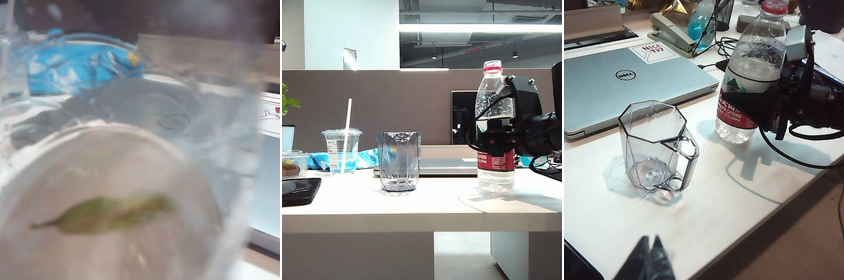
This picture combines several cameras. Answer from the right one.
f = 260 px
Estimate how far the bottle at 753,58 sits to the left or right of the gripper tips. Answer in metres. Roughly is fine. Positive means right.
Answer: 0.11
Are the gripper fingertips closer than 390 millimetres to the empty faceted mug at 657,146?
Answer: Yep.
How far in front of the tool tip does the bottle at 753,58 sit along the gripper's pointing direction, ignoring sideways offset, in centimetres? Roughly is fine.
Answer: 29
